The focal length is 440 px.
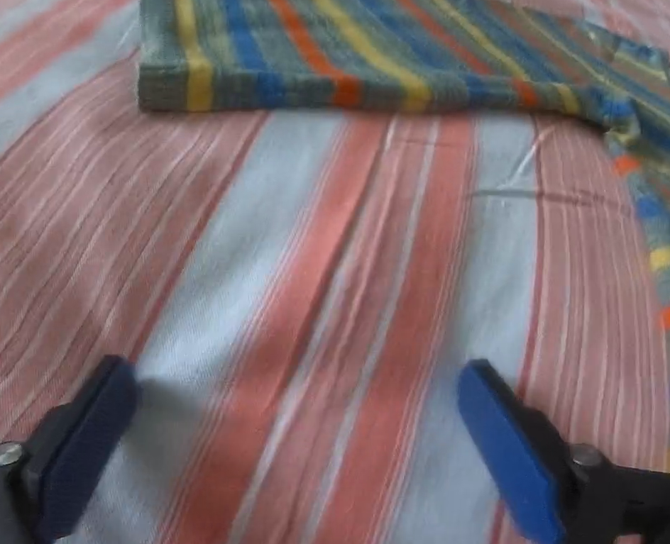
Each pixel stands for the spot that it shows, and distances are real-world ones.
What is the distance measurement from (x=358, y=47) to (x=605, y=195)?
5.06 inches

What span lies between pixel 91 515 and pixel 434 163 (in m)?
0.15

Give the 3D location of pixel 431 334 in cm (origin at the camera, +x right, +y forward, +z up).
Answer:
(2.6, 11.7, -1.7)

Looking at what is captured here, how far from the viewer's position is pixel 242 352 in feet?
0.35

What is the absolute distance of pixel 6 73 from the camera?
0.469ft

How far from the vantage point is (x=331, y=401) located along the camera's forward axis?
4.11 inches

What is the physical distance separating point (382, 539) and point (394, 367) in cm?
4.4

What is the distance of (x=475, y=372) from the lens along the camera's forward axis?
0.10 m

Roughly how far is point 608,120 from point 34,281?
0.830 ft

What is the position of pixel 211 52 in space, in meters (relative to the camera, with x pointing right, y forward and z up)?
(-0.050, 0.160, 0.090)

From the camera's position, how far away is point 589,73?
22.2 centimetres

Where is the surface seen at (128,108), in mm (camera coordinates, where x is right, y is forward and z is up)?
(-77, 143, 61)

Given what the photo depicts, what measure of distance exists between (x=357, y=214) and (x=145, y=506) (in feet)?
0.33

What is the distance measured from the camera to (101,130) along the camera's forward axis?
13.5 centimetres

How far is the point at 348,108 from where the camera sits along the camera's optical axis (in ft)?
0.53

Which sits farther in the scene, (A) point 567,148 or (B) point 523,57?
(B) point 523,57

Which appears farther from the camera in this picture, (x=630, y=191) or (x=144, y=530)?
(x=630, y=191)

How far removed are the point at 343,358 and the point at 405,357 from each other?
0.65 inches

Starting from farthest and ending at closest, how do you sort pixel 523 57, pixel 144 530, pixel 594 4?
1. pixel 594 4
2. pixel 523 57
3. pixel 144 530

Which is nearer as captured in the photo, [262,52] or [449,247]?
[449,247]

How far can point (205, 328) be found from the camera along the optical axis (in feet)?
0.36

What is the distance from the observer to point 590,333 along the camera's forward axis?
124 mm

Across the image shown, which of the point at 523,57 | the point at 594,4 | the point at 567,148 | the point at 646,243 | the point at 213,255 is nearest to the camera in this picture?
the point at 213,255
